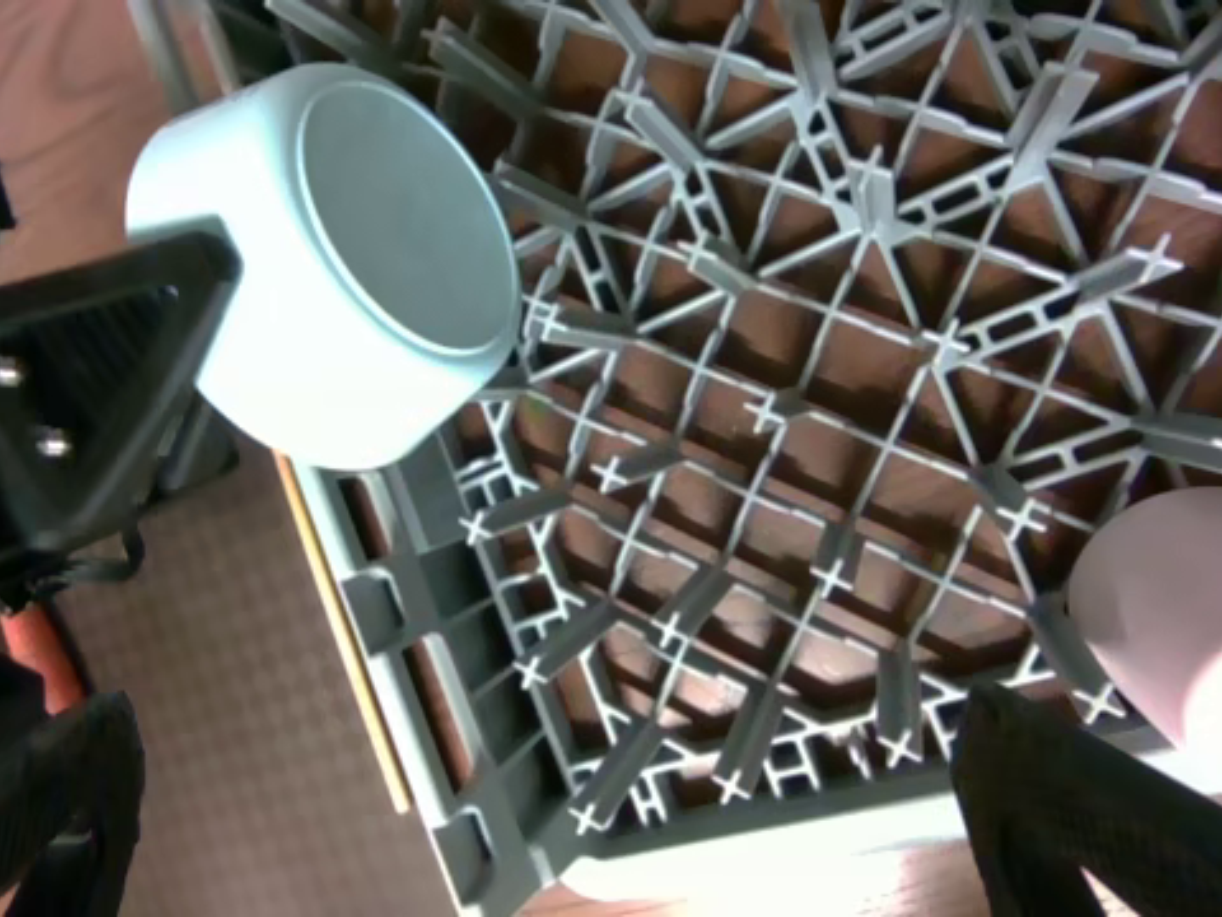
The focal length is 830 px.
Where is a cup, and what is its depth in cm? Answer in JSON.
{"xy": [355, 268], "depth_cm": 19.9}
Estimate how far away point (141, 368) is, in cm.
20.2
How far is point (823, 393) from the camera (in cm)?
32.4
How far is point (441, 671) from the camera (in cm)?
32.4
